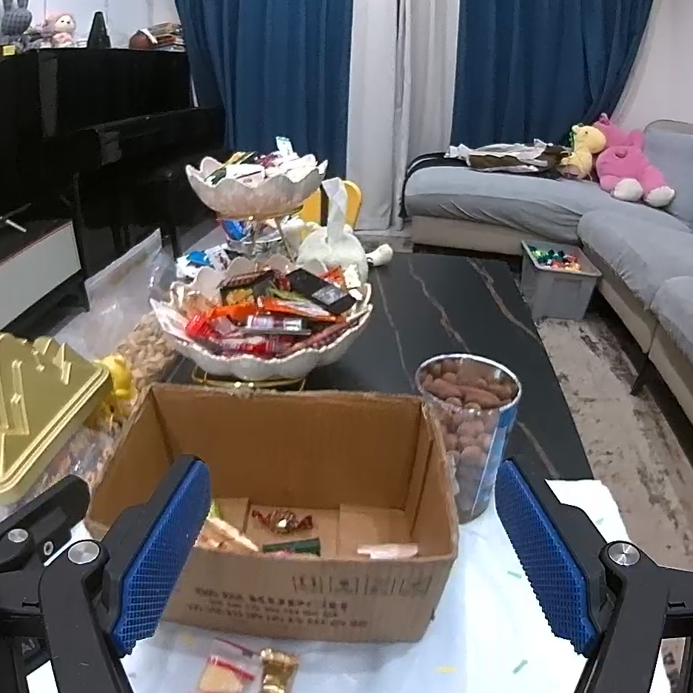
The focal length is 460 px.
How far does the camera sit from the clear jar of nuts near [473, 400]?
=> 422mm
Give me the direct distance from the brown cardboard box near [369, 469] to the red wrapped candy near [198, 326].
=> 273mm
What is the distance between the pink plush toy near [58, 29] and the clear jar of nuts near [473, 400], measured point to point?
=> 2245mm
